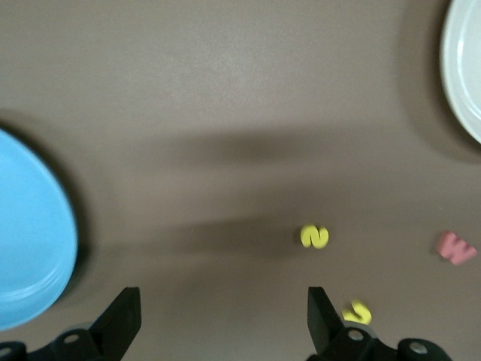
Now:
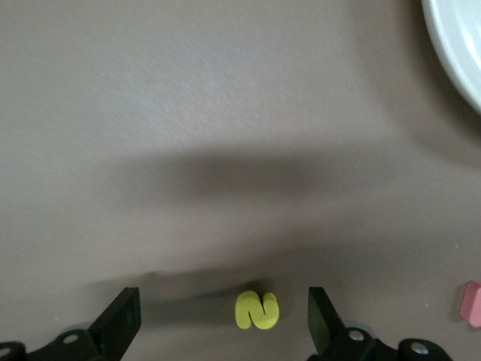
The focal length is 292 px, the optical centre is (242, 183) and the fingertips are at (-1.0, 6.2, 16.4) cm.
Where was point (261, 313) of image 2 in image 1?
[317, 237]
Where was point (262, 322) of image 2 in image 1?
[317, 243]
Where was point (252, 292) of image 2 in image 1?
[312, 224]
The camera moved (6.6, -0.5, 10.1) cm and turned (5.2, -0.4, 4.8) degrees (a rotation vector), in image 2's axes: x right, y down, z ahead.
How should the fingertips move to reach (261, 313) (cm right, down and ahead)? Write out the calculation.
Match in image 1: (317, 237)
Lens distortion: small
With the camera's turn undone = (317, 237) rotated by (-5.2, 0.4, -4.8) degrees = (326, 258)
Parallax in x = 326 - 261 = 65 px
Pixels from centre = 326 - 242 = 84 px
Depth = (focal length * move right - pixels from centre * move ahead) / parallax = (292 * 6.6 - 84 * 10.1) / 65 = (1927.2 - 848.4) / 65 = 1078.8 / 65 = 16.6 cm
Right of the camera = (x - centre x) * depth / focal length = (261 - 242) * 16.6 / 292 = 1.1 cm
Down from the camera = (y - centre y) * depth / focal length = (313 - 183) * 16.6 / 292 = 7.4 cm
Offset = (right, down, depth) - fingertips = (1.1, 7.4, 16.6) - (-1.0, 6.2, 16.4) = (2.1, 1.2, 0.2) cm
Between the fingers? maybe
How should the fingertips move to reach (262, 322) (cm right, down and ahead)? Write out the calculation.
Match in image 1: (317, 243)
Lens distortion: small
With the camera's turn undone = (317, 243) rotated by (-5.2, 0.4, -4.8) degrees = (327, 265)
Parallax in x = 327 - 262 = 65 px
Pixels from centre = 327 - 242 = 85 px
Depth = (focal length * move right - pixels from centre * move ahead) / parallax = (292 * 6.6 - 85 * 10.1) / 65 = (1927.2 - 858.5) / 65 = 1068.7 / 65 = 16.4 cm
Right of the camera = (x - centre x) * depth / focal length = (262 - 242) * 16.4 / 292 = 1.1 cm
Down from the camera = (y - centre y) * depth / focal length = (322 - 183) * 16.4 / 292 = 7.8 cm
Offset = (right, down, depth) - fingertips = (1.1, 7.8, 16.4) - (-1.0, 6.2, 16.4) = (2.1, 1.6, 0.0) cm
Between the fingers? maybe
